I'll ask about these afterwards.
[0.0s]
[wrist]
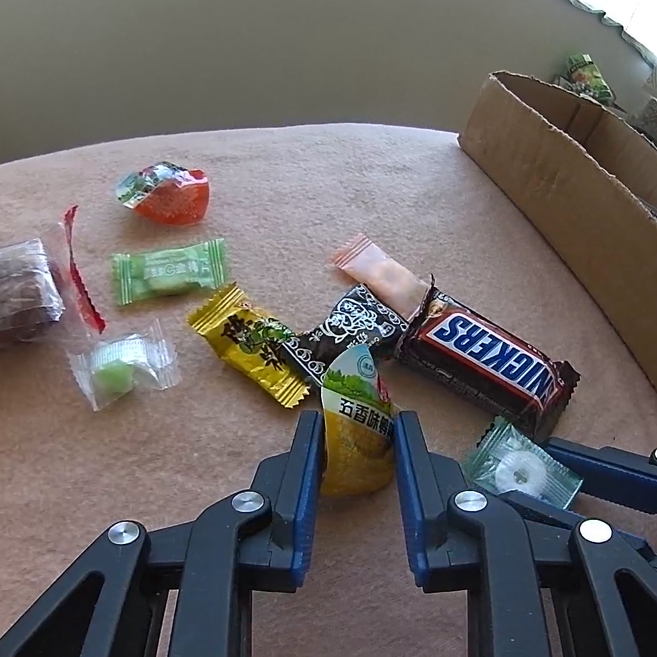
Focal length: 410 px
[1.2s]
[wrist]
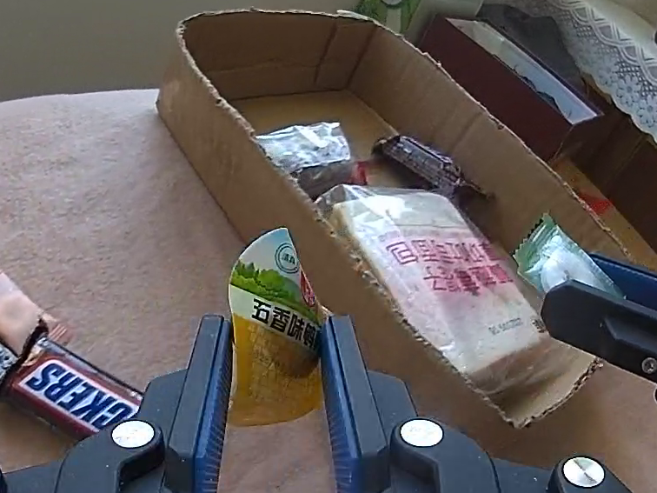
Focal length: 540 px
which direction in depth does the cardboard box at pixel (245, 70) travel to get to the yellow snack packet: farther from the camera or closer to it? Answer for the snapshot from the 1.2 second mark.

closer

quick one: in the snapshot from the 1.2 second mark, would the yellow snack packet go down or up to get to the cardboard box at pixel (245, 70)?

up

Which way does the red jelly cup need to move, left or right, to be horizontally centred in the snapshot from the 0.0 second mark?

right

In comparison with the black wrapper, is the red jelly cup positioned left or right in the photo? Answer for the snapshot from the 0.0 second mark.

left

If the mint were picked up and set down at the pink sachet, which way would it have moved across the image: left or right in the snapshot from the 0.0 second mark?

left

